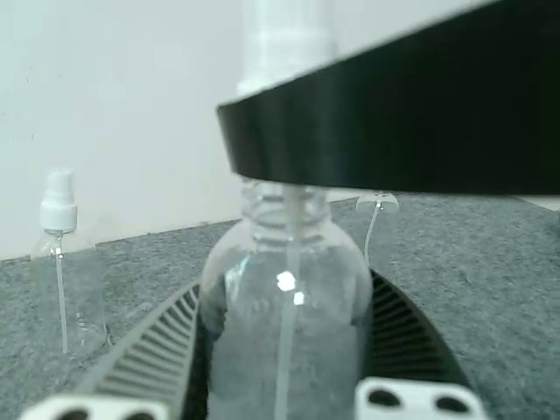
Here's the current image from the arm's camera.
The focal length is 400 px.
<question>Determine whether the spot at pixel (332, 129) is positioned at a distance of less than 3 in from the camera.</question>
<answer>yes</answer>
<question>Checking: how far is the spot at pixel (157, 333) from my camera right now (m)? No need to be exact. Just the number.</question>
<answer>0.09</answer>
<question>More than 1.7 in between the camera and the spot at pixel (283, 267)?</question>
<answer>yes</answer>
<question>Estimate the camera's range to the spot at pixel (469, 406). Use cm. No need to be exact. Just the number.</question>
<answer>7</answer>
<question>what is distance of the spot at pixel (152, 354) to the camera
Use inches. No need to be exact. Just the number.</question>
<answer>3</answer>
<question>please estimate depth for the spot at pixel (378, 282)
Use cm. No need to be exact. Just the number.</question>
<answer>11</answer>
